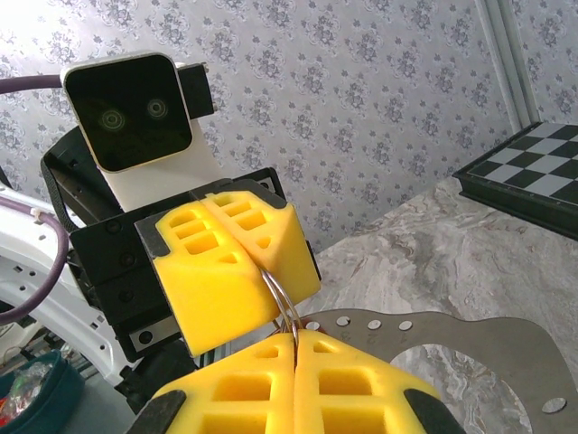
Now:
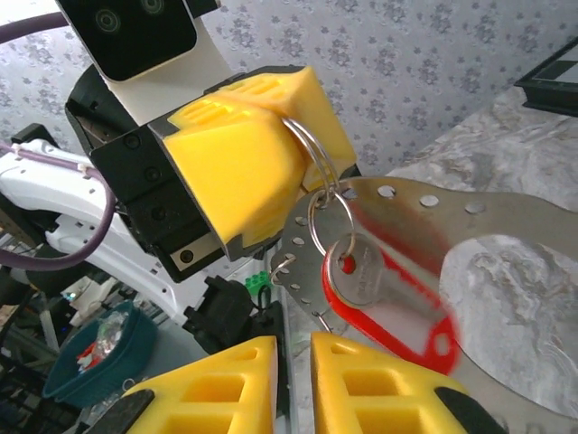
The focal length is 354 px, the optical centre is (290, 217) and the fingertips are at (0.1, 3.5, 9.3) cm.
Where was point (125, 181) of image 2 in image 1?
[99, 264]
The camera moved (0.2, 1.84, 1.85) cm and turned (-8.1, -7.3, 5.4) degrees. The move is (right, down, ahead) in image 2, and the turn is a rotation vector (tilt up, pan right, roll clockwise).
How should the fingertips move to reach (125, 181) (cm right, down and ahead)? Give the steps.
Same point in image 1: (99, 264)
Lens distortion: small
With the camera's turn undone = (99, 264) rotated by (8.1, 7.3, -5.4) degrees = (158, 227)
Parallax in y = 227 - 181 = 46 px
Pixels from centre = 227 - 217 = 10 px
Depth = (focal length * move down - pixels from centre * move ahead) / parallax = (354 * 1.84 - 10 * 1.85) / 46 = (651.36 - 18.5) / 46 = 632.86 / 46 = 13.8 cm
Right of the camera = (x - centre x) * depth / focal length = (125 - 290) * 13.8 / 354 = -6.4 cm
Down from the camera = (y - centre y) * depth / focal length = (181 - 217) * 13.8 / 354 = -1.4 cm
From the fingertips = (right, down, depth) - fingertips = (-6.4, -1.4, 13.8) - (0.1, 3.5, 9.3) = (-6.5, -4.9, 4.5) cm
Is that point where the fingertips would close? no
